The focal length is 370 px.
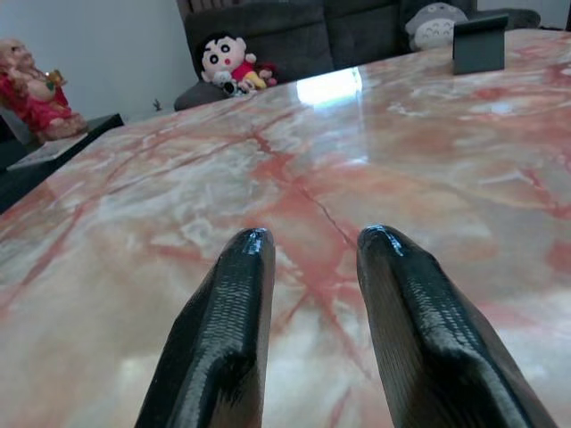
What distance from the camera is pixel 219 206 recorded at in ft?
1.13

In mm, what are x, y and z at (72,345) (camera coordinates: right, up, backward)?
(-139, -84, -229)

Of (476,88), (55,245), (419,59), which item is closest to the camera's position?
(55,245)

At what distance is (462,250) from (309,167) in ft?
0.62

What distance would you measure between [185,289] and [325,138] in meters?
0.26

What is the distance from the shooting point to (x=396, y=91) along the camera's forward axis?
53.5cm

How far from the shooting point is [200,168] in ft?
1.45

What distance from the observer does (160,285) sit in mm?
260

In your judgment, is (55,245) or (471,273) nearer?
(471,273)

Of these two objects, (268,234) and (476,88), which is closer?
(268,234)

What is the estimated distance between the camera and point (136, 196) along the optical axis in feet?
1.36

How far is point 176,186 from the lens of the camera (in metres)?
0.41

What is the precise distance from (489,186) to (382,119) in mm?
205

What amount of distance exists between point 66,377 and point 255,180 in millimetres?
233

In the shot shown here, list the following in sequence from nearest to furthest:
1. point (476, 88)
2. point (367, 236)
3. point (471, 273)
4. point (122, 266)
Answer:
point (367, 236), point (471, 273), point (122, 266), point (476, 88)

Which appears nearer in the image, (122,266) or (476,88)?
(122,266)

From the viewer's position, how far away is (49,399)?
197mm

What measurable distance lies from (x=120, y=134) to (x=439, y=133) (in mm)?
608

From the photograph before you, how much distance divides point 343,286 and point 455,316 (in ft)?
0.53

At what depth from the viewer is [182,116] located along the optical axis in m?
0.72

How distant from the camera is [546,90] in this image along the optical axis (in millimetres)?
410

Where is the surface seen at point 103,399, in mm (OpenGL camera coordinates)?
(-99, -98, -190)

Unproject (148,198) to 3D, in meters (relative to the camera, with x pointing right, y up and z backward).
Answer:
(-0.157, 0.017, -0.402)
